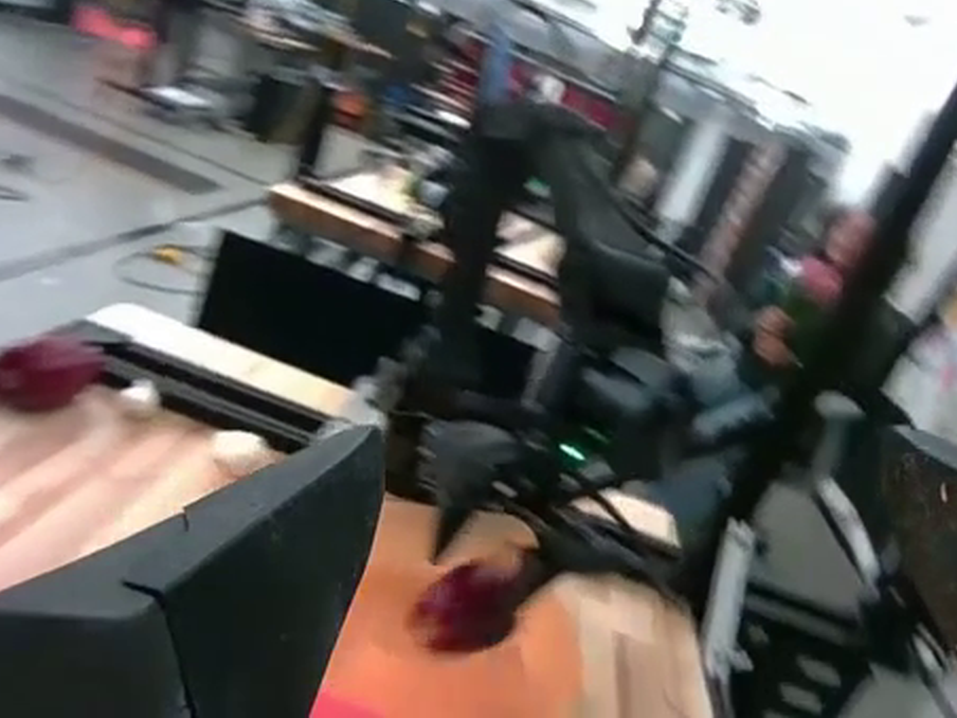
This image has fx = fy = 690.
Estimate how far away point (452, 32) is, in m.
4.948
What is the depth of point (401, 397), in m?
0.723
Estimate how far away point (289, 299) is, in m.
1.709
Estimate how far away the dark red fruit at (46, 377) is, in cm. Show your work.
Physical size ≈ 6.9 cm
Opposite edges: (46, 335), (46, 409)
Size in the image = 409 - 335 = 74 px
Depth = focal length · physical size / size in the image = 690 · 6.9 / 74 = 64.3 cm
